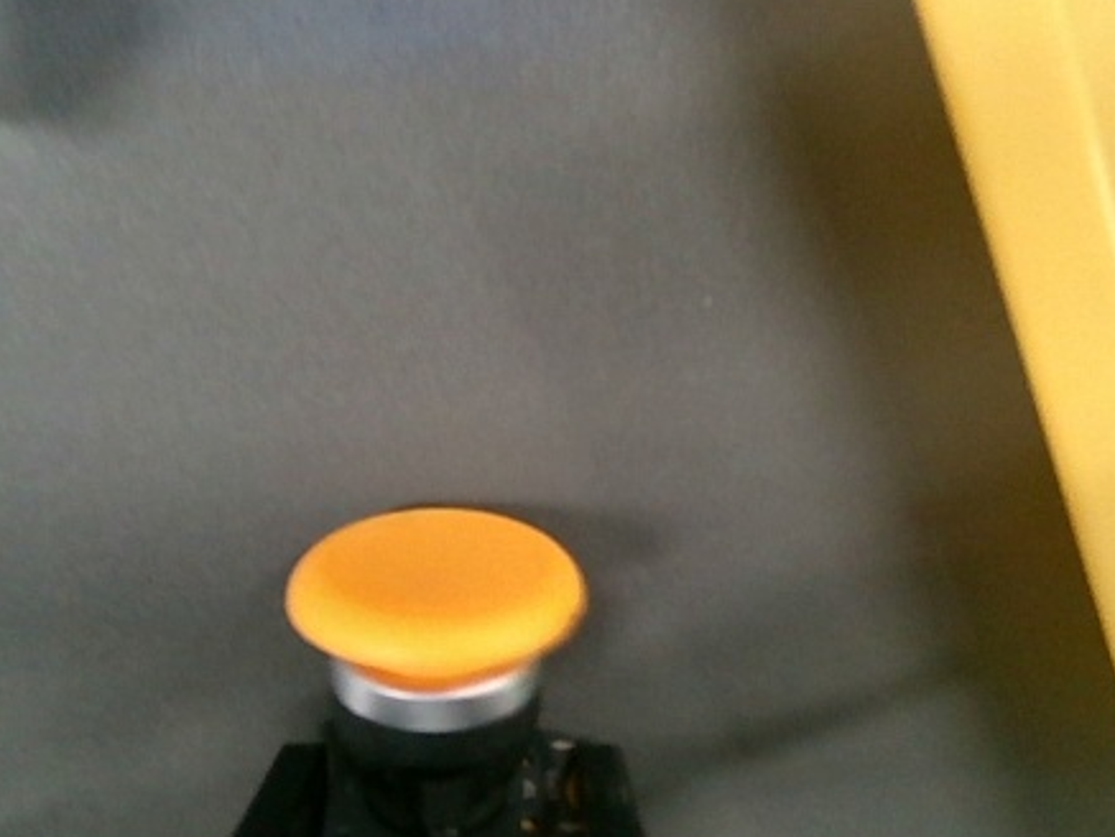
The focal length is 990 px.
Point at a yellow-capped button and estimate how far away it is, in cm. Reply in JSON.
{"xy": [432, 600], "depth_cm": 13.0}
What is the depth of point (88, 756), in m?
0.161
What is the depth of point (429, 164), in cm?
13.6
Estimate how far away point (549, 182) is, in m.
0.138
